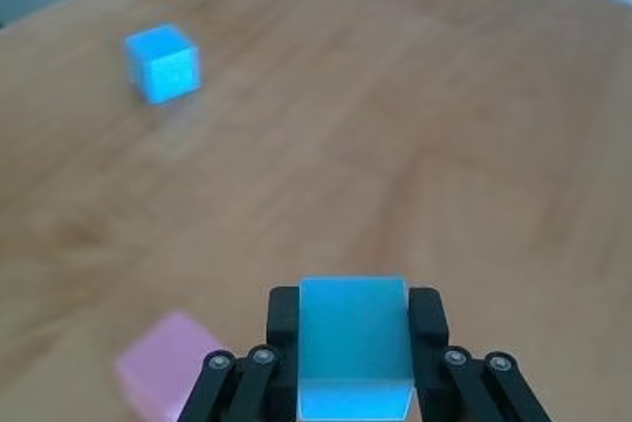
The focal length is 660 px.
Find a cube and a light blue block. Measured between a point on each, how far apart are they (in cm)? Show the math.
Cube: pixel (158, 373), depth: about 22.5 cm
Light blue block: pixel (353, 373), depth: about 15.6 cm
Difference in the image plane: about 6.8 cm
Depth difference = 22.5 - 15.6 = 6.9 cm
Total distance = sqrt(difference in the image plane^2 + depth difference^2) = sqrt(6.8^2 + 6.9^2) = 9.7 cm
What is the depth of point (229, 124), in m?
0.373
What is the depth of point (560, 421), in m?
0.249
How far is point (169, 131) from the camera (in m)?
0.367
